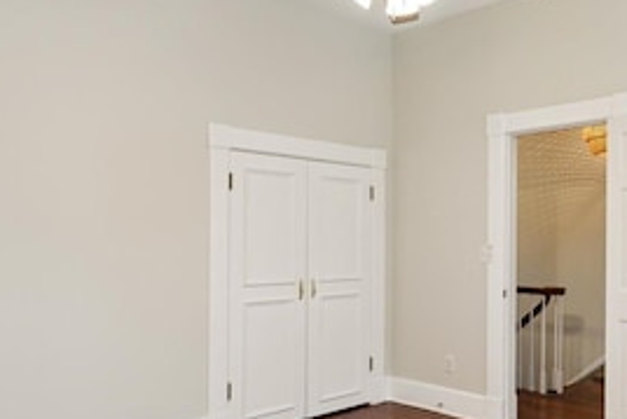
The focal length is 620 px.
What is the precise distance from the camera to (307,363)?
477 centimetres

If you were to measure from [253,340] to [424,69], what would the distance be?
8.42ft

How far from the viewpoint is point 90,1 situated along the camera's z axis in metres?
3.97

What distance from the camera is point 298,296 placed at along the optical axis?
187 inches

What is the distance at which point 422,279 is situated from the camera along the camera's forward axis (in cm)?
506

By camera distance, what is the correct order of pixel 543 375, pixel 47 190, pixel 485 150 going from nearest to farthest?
pixel 47 190
pixel 485 150
pixel 543 375

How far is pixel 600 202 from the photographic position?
587 cm

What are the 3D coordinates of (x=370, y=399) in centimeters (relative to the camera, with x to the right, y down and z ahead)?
(52, 160, 514)

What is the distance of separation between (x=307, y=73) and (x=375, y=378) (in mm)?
2543

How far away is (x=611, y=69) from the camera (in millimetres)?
3794

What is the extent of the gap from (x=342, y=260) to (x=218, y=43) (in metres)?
1.86

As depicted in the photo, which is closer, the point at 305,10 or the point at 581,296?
the point at 305,10

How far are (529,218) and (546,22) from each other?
259 cm

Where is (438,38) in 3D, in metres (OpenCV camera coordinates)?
(1.07, -1.40, 5.02)

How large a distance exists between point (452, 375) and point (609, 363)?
139 cm

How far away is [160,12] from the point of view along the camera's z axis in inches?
165

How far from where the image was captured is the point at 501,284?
14.5 ft

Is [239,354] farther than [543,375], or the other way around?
[543,375]

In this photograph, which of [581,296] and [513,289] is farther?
[581,296]

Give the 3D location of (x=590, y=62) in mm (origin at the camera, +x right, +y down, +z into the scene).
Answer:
(1900, -1006, 3928)

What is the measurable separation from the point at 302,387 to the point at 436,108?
96.1 inches

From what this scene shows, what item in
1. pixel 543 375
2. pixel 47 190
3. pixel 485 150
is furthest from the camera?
pixel 543 375

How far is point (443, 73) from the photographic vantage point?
16.3ft
